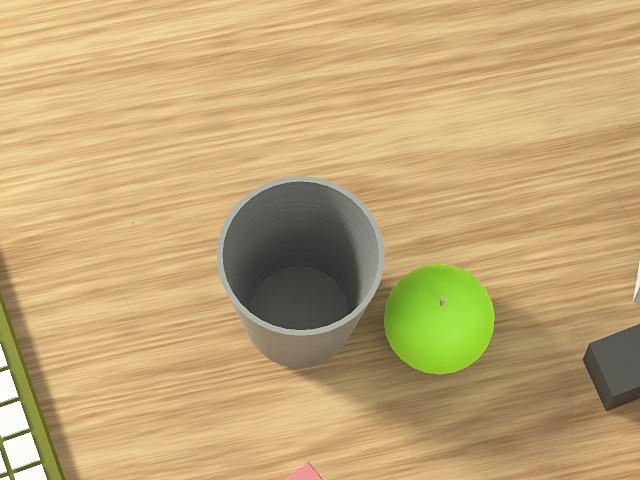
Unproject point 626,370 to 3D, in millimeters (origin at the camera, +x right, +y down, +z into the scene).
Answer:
(168, 71, 1414)

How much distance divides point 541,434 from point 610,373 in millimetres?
55

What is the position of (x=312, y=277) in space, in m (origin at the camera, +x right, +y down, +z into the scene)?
(-0.004, 0.021, 1.459)

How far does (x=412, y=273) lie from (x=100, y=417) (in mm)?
191

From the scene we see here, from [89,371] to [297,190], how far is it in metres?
0.168

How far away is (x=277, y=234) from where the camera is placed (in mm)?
1418

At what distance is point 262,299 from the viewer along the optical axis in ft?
4.770

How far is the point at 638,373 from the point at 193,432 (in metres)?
0.247

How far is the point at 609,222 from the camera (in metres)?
1.476

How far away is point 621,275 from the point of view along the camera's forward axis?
1466 millimetres

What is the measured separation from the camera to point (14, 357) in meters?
1.431

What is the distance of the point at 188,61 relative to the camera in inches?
59.20

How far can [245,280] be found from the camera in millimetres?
1426

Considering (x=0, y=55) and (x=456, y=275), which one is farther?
(x=0, y=55)

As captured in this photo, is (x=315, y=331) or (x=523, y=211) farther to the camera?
(x=523, y=211)

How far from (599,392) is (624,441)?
3.0 cm

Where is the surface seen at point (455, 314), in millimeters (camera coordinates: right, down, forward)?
(73, 40, 1399)

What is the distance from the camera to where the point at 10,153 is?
1484 mm

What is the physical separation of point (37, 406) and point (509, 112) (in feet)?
1.053

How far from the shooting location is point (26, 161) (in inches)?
58.36
